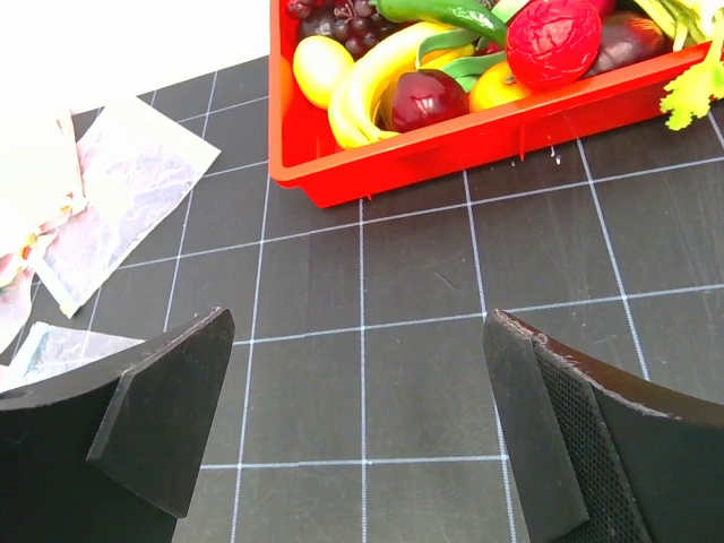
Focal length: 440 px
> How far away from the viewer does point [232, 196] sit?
50.3 centimeters
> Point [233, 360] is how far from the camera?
41.1 centimeters
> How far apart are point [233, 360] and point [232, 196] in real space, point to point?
19.4 centimeters
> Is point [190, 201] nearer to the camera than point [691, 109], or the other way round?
Point [691, 109]
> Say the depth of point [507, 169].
40.9 centimeters
